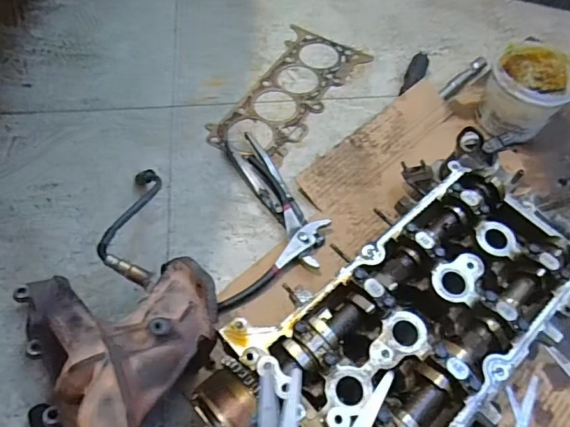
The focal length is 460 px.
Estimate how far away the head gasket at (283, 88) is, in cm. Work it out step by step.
Endpoints: (315, 33), (219, 147)
Actual span ≈ 25.1 cm
Span in pixels = √((315 - 219)² + (147 - 33)²) = 149 px
Depth = focal length · actual span / span in pixels = 460 · 25.1 / 149 = 77.5 cm
